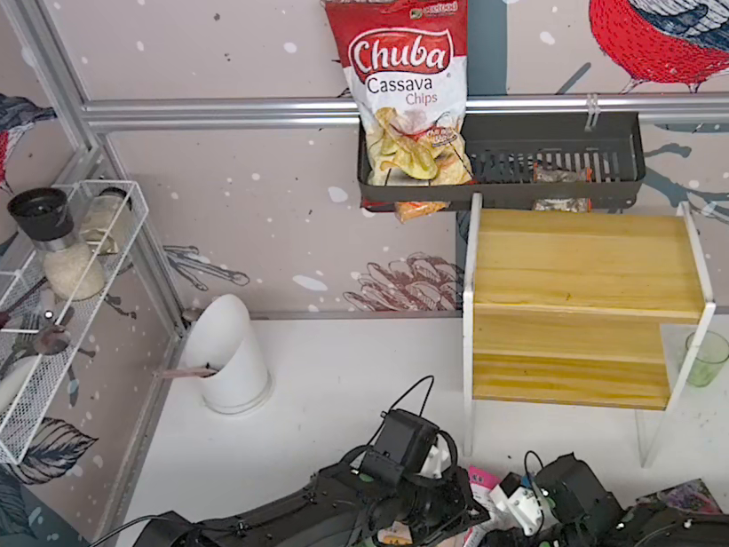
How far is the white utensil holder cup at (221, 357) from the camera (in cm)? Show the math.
Endpoints: (201, 302), (241, 412)
Real size ≈ 19.1 cm
Apparent size = √((241 - 201)² + (412 - 302)²) = 117 px
Focal length ≈ 650 px
Depth = focal length × real size / apparent size = 650 × 19.1 / 117 = 106.1 cm
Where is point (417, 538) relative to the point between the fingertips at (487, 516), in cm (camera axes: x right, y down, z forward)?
-9.1, 1.4, -5.9
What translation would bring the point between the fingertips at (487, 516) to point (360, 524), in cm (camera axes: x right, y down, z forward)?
-13.8, -4.5, -23.2
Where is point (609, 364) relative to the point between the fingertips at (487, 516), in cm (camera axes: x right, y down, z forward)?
18.5, -20.6, 7.8
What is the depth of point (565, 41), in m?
0.915
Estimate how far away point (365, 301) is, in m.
1.263
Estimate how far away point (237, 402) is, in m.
1.075
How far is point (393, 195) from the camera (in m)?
0.900
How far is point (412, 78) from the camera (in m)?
0.843
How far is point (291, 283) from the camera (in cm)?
123.2
